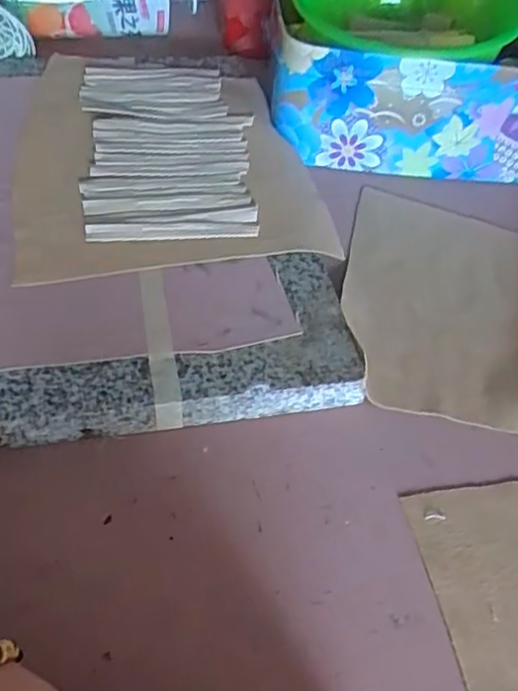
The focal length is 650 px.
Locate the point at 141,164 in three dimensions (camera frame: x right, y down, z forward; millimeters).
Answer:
(-88, -135, 494)

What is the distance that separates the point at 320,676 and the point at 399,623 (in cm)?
4.7

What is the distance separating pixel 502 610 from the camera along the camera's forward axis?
1.031 ft

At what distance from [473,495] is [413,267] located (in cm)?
18.7

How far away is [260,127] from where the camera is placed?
0.540 m

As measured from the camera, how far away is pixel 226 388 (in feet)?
1.199

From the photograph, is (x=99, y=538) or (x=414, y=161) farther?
(x=414, y=161)

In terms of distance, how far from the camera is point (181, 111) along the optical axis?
0.545 meters

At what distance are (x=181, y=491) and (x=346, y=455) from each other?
95mm

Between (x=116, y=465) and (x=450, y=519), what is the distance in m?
0.184

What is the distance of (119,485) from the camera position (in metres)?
0.343

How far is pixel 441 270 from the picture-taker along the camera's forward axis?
479 mm

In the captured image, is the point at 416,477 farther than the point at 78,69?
No

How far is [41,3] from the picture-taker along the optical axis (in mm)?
632

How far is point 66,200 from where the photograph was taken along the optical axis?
17.62 inches

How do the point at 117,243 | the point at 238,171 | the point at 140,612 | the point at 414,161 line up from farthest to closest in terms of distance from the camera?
the point at 414,161, the point at 238,171, the point at 117,243, the point at 140,612

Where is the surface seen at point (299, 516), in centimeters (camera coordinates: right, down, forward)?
(2.1, 9.1, 34.0)

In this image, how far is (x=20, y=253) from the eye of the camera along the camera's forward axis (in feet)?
1.367

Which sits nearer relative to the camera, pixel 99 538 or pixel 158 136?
pixel 99 538

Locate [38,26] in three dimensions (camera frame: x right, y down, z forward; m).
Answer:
(-0.216, -0.311, 0.651)

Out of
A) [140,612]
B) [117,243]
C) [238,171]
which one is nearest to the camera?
[140,612]

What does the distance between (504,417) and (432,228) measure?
0.615 feet

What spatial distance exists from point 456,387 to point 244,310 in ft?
0.466
